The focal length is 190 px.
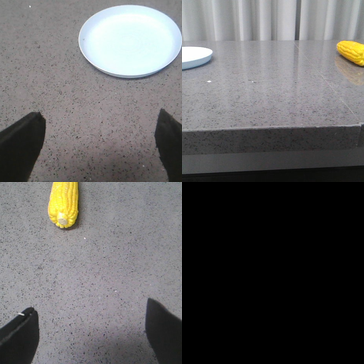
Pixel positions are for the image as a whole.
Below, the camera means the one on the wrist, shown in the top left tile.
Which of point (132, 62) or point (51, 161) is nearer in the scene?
point (51, 161)

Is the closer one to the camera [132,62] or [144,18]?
[132,62]

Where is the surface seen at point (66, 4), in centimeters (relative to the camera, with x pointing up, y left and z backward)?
(20.4, 5.7, -45.1)

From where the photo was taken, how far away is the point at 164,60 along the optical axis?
0.321 metres

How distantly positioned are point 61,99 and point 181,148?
0.240 metres

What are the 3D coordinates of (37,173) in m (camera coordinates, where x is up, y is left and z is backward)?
(-0.104, 0.068, -0.252)

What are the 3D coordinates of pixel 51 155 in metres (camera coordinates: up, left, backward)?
(-0.085, 0.052, -0.262)

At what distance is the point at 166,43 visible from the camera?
0.348 meters

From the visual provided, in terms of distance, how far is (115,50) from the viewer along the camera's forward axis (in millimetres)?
353

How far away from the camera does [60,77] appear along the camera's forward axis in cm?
33.1

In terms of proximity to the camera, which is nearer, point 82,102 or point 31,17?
point 82,102

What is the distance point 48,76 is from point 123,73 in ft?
0.429

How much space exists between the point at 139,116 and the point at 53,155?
5.13 inches

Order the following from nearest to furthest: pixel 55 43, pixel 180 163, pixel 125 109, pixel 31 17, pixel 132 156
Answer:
pixel 180 163
pixel 132 156
pixel 125 109
pixel 55 43
pixel 31 17

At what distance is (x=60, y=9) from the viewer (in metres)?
0.441

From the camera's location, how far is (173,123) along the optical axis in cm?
9.4

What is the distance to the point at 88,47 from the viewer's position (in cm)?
35.7

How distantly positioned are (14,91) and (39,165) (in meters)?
0.132

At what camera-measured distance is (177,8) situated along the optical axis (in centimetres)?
40.5

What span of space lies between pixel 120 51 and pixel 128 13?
0.101 metres

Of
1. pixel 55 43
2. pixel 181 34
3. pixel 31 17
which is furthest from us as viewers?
pixel 31 17

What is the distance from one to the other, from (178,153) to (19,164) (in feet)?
0.228

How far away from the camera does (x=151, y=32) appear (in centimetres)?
37.0
